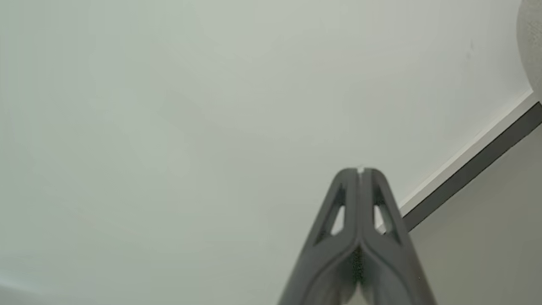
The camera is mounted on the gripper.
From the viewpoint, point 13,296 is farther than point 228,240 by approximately 6.1 inches.
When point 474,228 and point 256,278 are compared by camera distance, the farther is point 256,278.
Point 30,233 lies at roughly 37.4 inches from the camera.
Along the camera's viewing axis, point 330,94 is 27.7 inches out.
